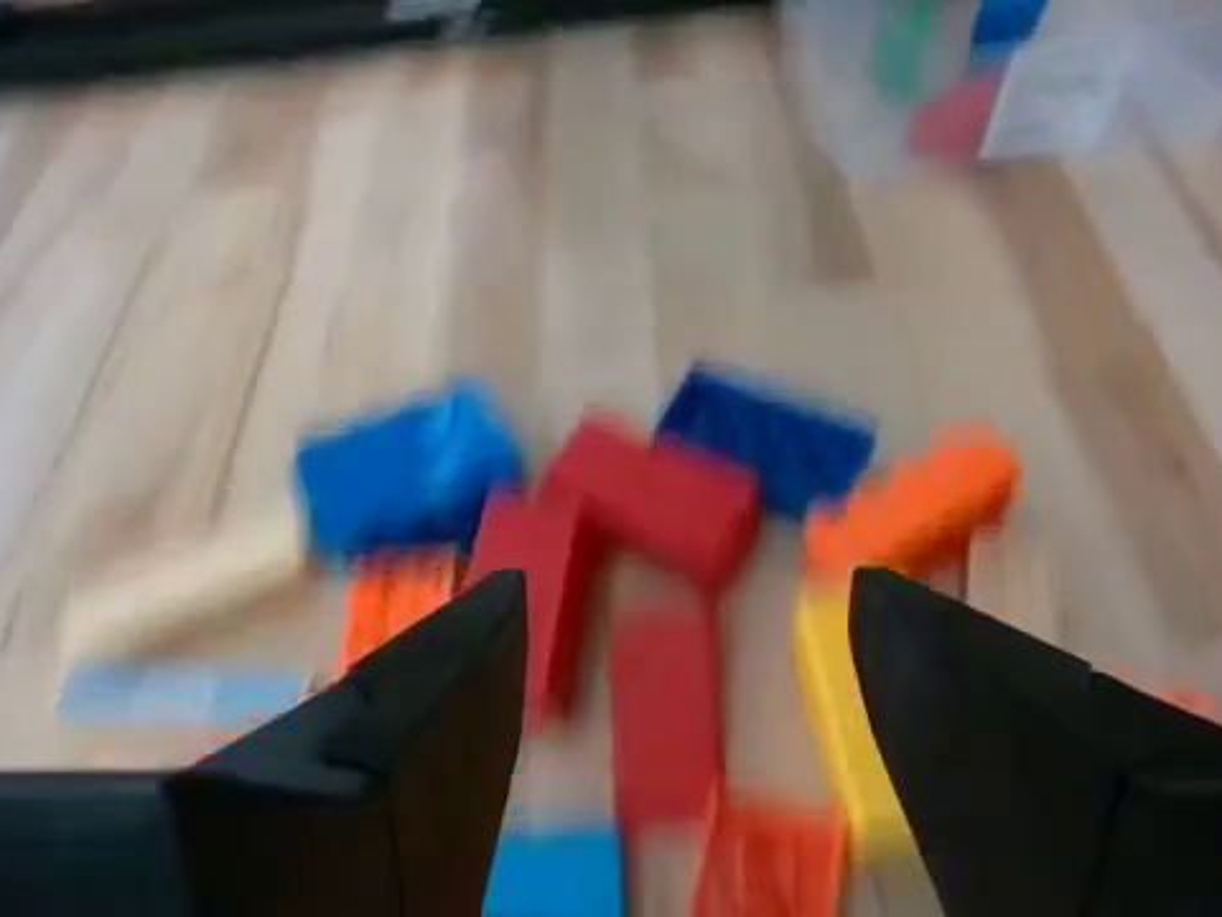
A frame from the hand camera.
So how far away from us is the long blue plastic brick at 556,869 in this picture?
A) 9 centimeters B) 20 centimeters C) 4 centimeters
B) 20 centimeters
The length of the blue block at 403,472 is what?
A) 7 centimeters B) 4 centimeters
A) 7 centimeters
